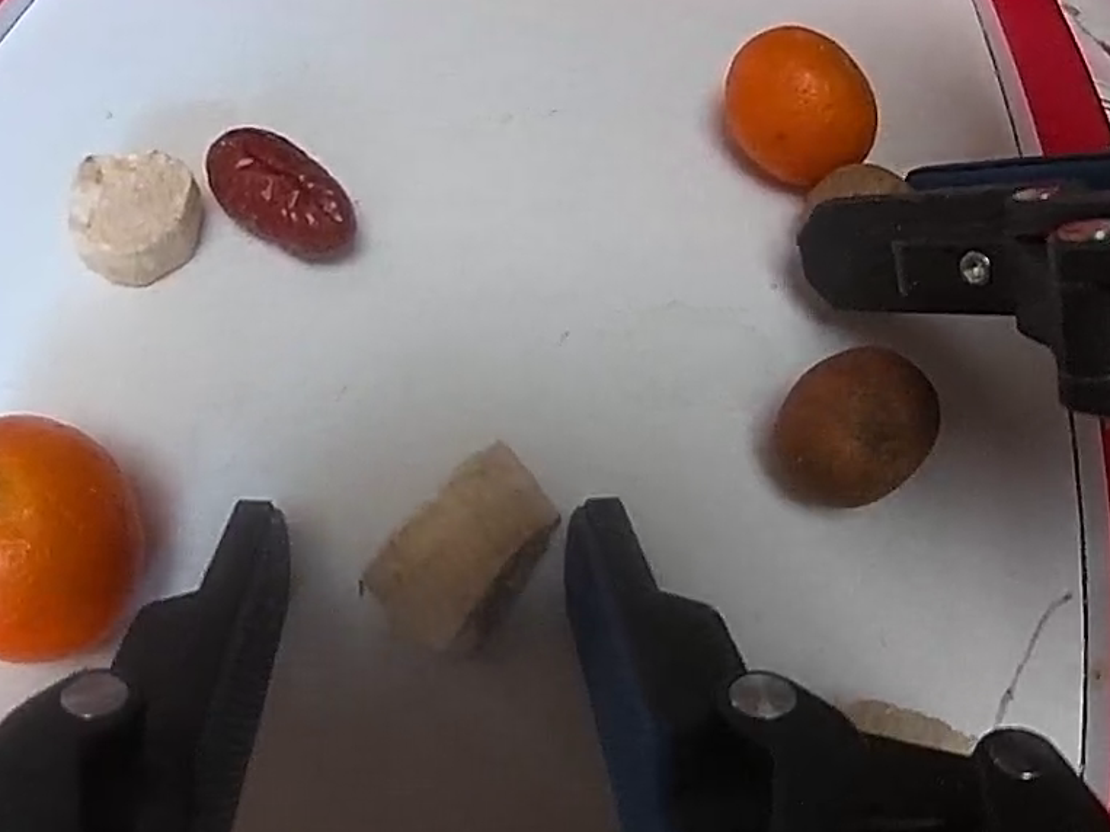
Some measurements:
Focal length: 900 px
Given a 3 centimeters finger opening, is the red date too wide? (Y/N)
N
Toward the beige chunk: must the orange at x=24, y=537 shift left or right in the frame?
right
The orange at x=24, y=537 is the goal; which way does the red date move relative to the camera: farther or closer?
closer
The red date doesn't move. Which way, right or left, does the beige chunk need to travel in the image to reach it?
left
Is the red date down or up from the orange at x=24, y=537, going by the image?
up
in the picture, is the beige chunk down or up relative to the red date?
down
